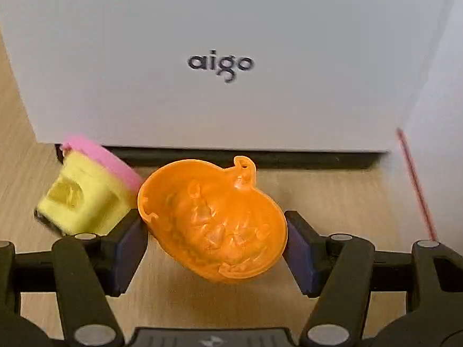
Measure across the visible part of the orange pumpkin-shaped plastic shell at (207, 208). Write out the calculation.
Real span ≈ 4.7 cm
Edge pixels: (179, 161), (250, 278)
Span in pixels = √((250 - 179)² + (278 - 161)²) = 137 px
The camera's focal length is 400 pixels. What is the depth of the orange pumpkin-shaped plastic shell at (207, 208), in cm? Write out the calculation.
Distance = focal length · real span / span in pixels = 400 · 4.7 / 137 = 13.7 cm
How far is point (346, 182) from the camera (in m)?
0.220
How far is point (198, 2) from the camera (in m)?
0.153
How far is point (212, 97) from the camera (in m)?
0.184
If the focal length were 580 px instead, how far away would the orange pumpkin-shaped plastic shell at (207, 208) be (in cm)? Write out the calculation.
Distance = focal length · real span / span in pixels = 580 · 4.7 / 137 = 19.9 cm
